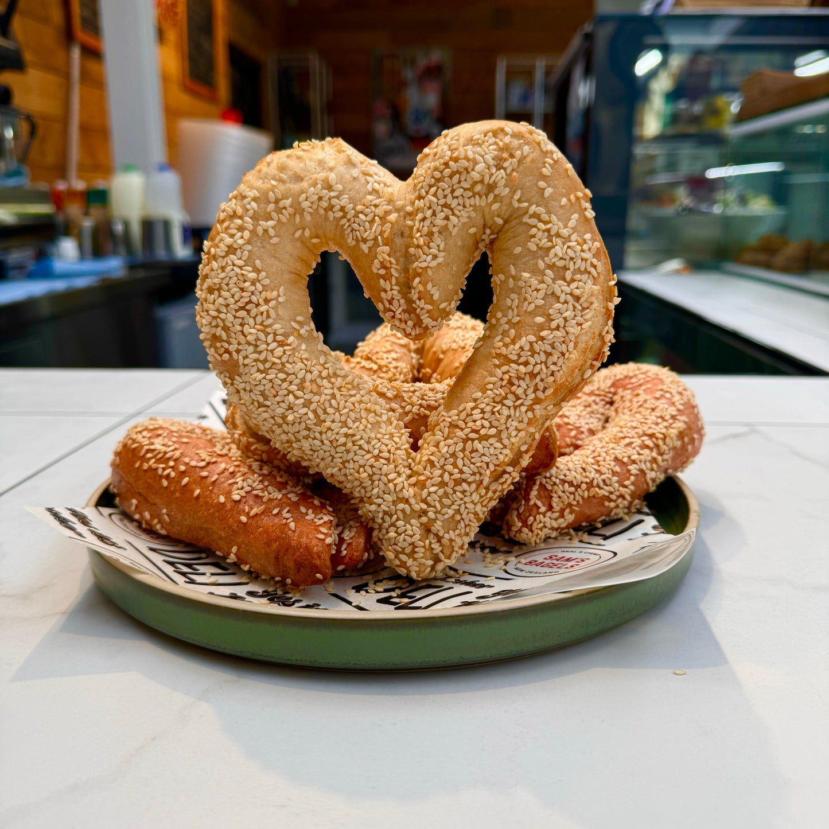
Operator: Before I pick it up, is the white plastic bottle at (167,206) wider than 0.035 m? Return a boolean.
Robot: true
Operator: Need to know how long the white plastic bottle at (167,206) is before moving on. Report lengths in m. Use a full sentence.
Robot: Tip to tip, the white plastic bottle at (167,206) measures about 0.179 m.
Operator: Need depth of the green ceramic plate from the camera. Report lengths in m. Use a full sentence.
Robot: The camera sees the green ceramic plate at a depth of 0.396 m.
